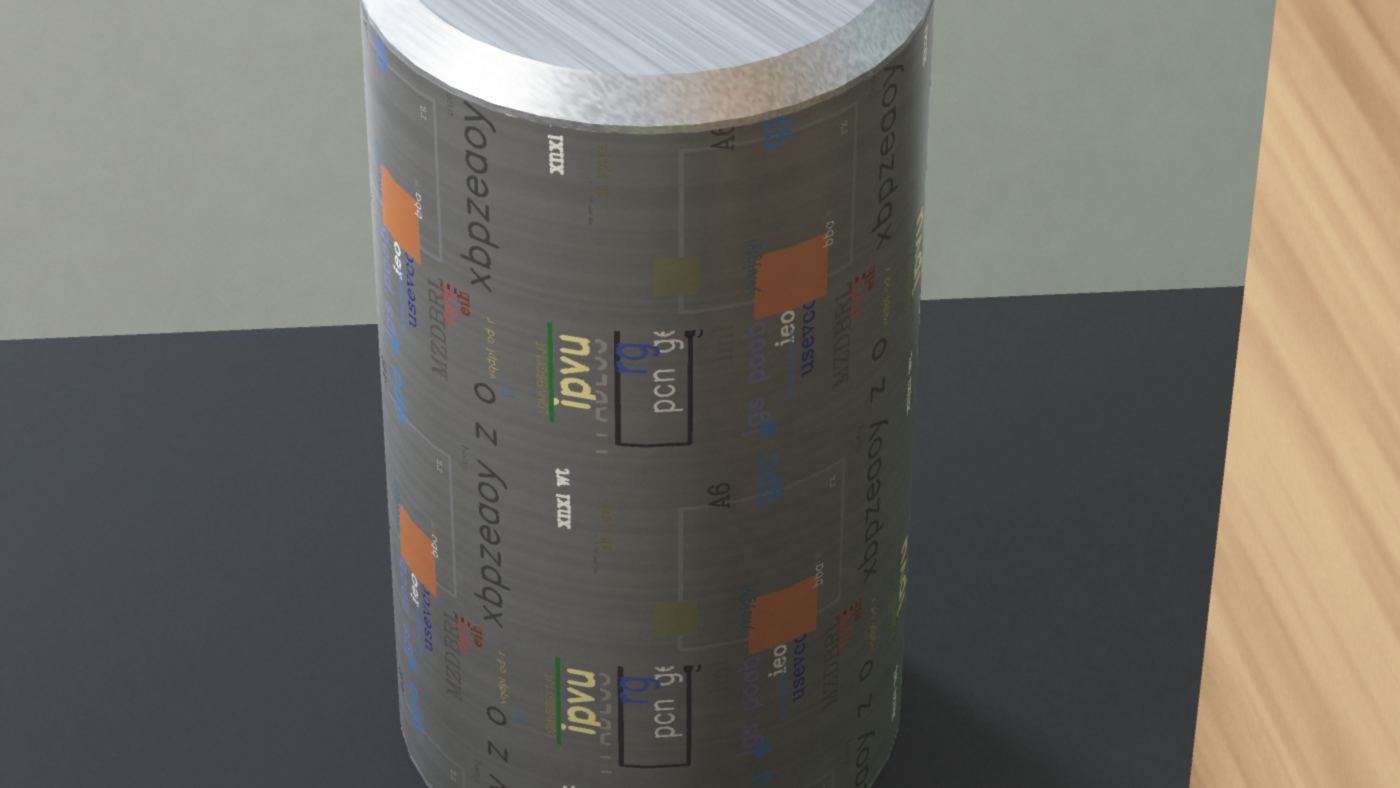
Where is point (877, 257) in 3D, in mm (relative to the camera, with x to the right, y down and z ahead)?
(20, -16, 461)

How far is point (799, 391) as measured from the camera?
18.21 inches

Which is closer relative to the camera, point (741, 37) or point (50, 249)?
point (741, 37)

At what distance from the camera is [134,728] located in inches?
20.90

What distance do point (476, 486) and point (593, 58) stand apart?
2.43 inches

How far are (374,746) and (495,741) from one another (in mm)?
35

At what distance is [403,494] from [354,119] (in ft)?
1.212

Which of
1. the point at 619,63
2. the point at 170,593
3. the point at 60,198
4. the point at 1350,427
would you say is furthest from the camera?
the point at 60,198

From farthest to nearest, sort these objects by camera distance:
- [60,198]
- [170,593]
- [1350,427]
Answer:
[60,198] → [170,593] → [1350,427]

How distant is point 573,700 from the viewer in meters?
0.487

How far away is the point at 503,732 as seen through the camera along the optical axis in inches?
19.52

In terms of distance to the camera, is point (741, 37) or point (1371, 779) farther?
point (741, 37)

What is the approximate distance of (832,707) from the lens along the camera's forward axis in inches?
19.63

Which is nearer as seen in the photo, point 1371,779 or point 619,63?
point 1371,779

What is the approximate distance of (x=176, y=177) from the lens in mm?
856

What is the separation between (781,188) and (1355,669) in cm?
10.8

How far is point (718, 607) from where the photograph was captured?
0.478 metres

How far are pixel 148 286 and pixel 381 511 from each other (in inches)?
12.55

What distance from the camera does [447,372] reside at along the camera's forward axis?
0.466 metres

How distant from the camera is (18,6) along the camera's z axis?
0.827m

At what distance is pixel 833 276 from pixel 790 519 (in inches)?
1.33

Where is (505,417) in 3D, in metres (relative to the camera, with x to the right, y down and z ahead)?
(-0.022, 0.003, 0.464)

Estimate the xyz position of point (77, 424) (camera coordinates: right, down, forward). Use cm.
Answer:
(-9.0, 0.4, 58.1)
